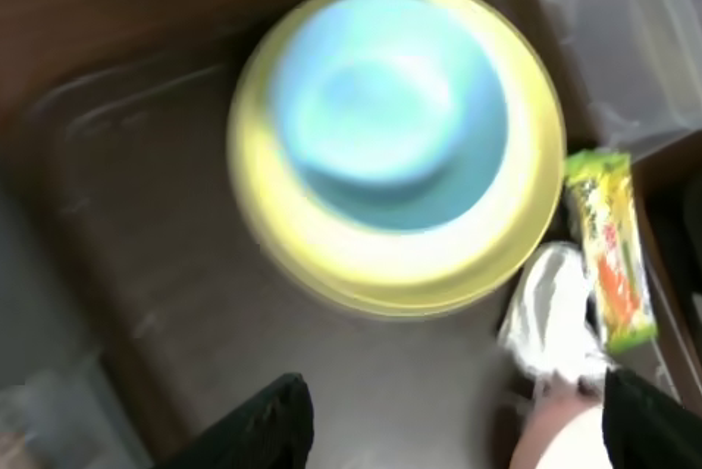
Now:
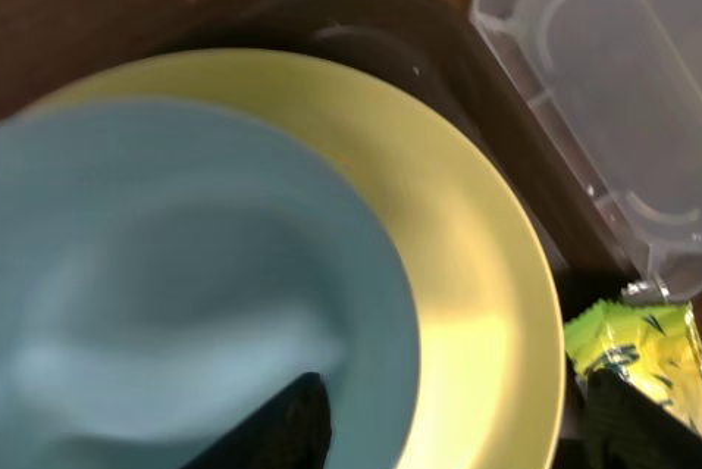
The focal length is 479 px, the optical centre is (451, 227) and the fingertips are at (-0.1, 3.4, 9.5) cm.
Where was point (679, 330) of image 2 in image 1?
[620, 171]
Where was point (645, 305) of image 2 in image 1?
[606, 155]
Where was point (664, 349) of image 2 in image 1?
[611, 181]
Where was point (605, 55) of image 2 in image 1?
[605, 23]
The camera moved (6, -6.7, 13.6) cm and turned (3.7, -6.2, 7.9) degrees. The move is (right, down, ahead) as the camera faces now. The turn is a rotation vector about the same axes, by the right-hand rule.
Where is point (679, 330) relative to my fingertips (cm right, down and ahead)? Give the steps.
Same point in image 1: (620, 171)
Lens distortion: small
Corrected for the turn = (620, 171) rotated by (-3.7, 6.2, -7.9) degrees = (672, 173)
Shift in y = 173 - 330 = -157 px
Pixels from centre = 173 - 227 = -54 px
Depth = (focal length · move down - pixels from centre · move ahead) / shift = (479 · (-6.7) - (-54) · 13.6) / (-157) = (-3209.3 - (-734.4)) / (-157) = -2474.9 / (-157) = 15.8 cm
Right of the camera = (x - centre x) · depth / focal length = (679 - 451) · 15.8 / 479 = 7.5 cm
Down from the camera = (y - centre y) · depth / focal length = (330 - 227) · 15.8 / 479 = 3.4 cm
Offset = (right, down, depth) - fingertips = (7.5, 3.4, 15.8) - (-0.1, 3.4, 9.5) = (7.6, 0.0, 6.3) cm
Is that point where the fingertips would close? no
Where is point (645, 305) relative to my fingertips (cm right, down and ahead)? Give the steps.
Same point in image 1: (606, 155)
Lens distortion: small
Corrected for the turn = (606, 155) rotated by (-3.7, 6.2, -7.9) degrees = (654, 159)
Shift in y = 159 - 305 = -146 px
Pixels from centre = 159 - 227 = -68 px
Depth = (focal length · move down - pixels from centre · move ahead) / shift = (479 · (-6.7) - (-68) · 13.6) / (-146) = (-3209.3 - (-924.8)) / (-146) = -2284.5 / (-146) = 15.6 cm
Right of the camera = (x - centre x) · depth / focal length = (645 - 451) · 15.6 / 479 = 6.3 cm
Down from the camera = (y - centre y) · depth / focal length = (305 - 227) · 15.6 / 479 = 2.5 cm
Offset = (right, down, depth) - fingertips = (6.3, 2.5, 15.6) - (-0.1, 3.4, 9.5) = (6.4, -0.9, 6.1) cm
Is that point where the fingertips would close? no
